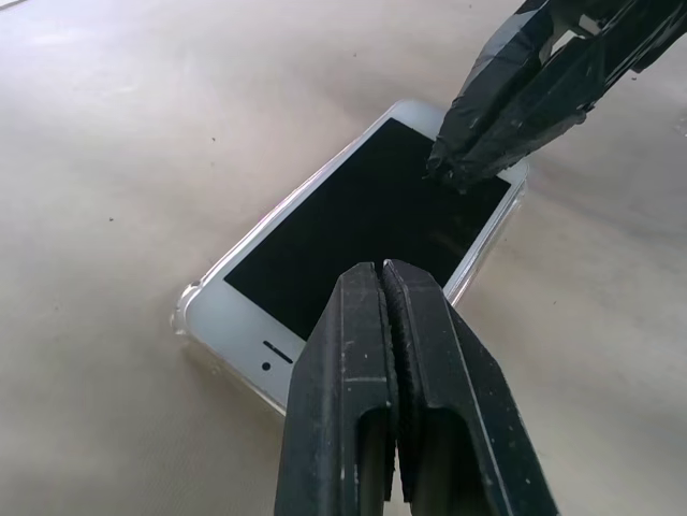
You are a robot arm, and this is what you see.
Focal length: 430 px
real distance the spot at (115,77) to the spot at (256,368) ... 0.128 m
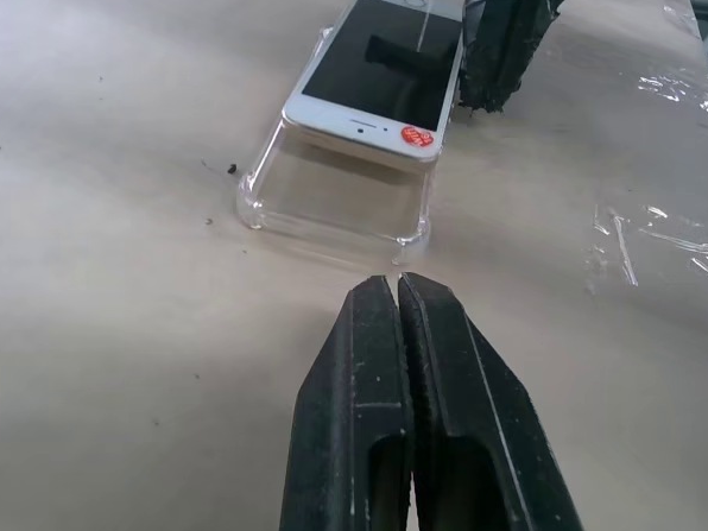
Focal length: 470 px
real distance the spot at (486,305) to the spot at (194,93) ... 0.127 m
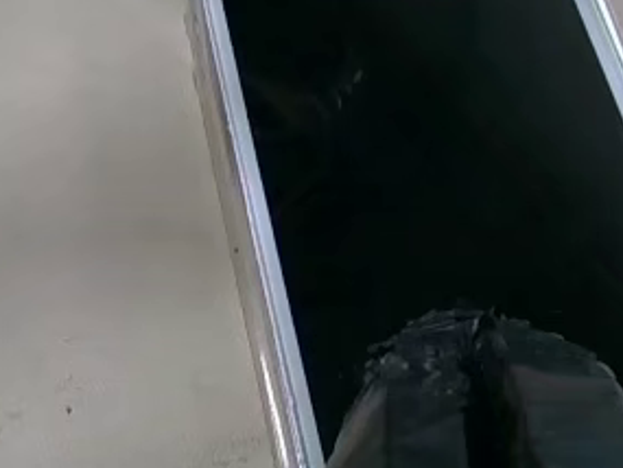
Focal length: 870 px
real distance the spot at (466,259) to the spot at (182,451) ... 0.041 m
